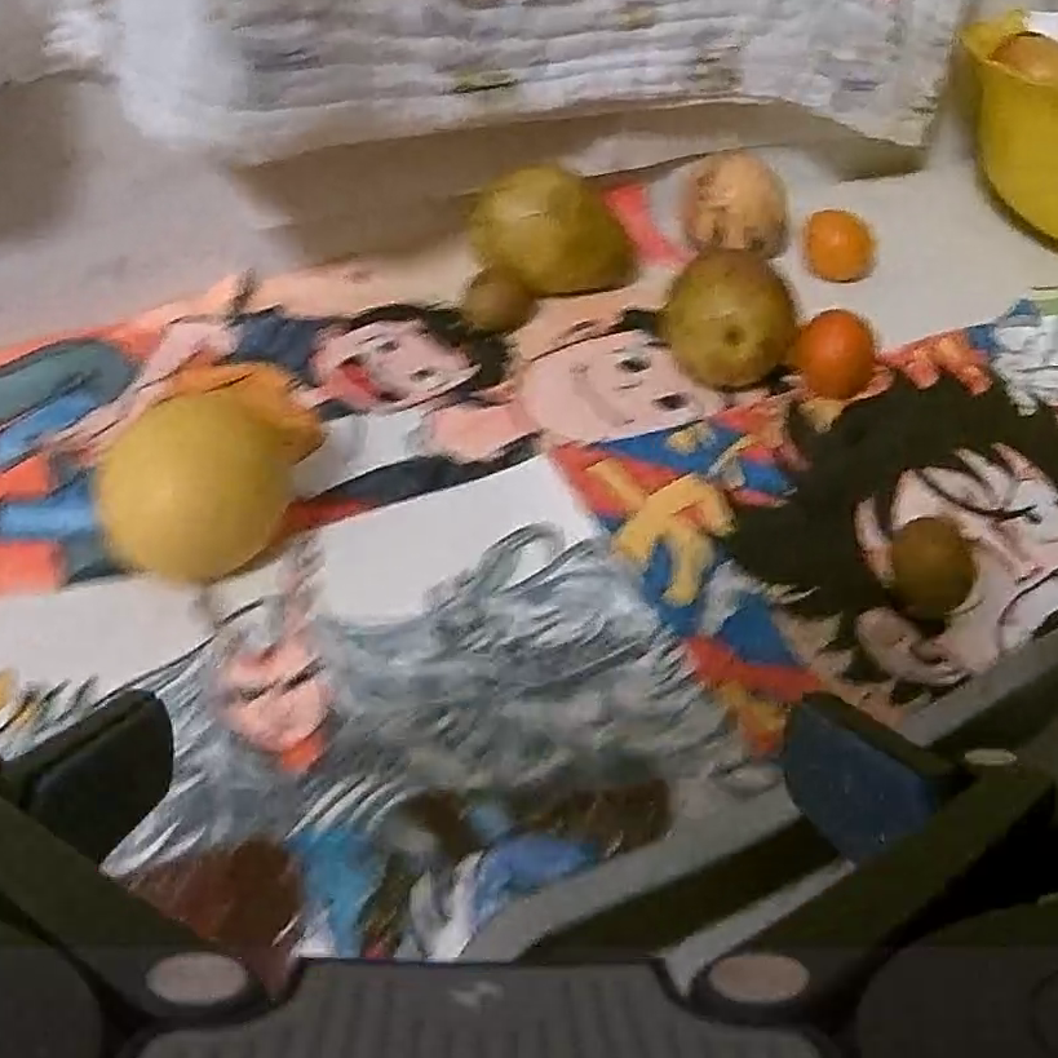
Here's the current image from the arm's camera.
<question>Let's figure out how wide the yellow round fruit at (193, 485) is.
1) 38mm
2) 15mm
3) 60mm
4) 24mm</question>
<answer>3</answer>
